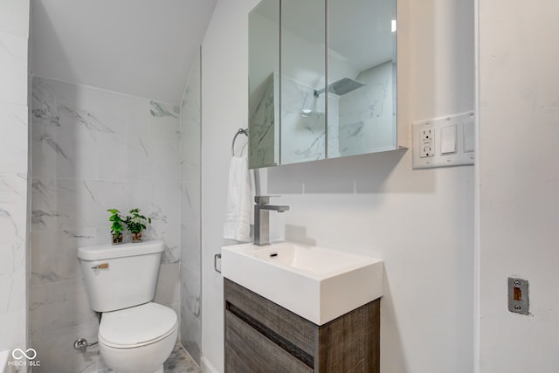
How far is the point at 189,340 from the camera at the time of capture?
202 cm

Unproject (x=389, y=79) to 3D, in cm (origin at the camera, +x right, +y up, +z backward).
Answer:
(33, 32, -80)

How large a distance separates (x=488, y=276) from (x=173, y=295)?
7.12 ft

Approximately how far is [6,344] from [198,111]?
5.26ft

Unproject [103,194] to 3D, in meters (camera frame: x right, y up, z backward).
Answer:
(-1.24, -0.06, -1.90)

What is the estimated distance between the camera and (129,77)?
1.91 metres

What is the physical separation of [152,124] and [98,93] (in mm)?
390

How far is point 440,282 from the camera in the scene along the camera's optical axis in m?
0.74

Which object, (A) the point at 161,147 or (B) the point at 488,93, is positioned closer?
(B) the point at 488,93

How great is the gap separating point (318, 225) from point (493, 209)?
62 cm

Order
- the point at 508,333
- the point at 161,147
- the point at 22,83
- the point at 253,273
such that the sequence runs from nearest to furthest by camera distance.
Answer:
the point at 508,333
the point at 253,273
the point at 22,83
the point at 161,147

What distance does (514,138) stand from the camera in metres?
0.52

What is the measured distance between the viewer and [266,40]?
1280mm

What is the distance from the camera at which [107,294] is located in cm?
172

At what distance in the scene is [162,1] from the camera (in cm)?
164

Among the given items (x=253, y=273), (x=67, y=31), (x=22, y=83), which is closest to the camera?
(x=253, y=273)

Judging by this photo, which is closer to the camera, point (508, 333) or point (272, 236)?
point (508, 333)

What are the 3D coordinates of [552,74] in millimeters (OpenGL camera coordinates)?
(489, 200, -482)

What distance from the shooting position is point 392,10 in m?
0.79

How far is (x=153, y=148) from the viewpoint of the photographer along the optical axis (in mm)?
2109

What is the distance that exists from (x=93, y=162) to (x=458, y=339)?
2186mm

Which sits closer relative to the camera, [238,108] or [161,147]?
[238,108]

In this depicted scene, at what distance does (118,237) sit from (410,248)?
187 centimetres
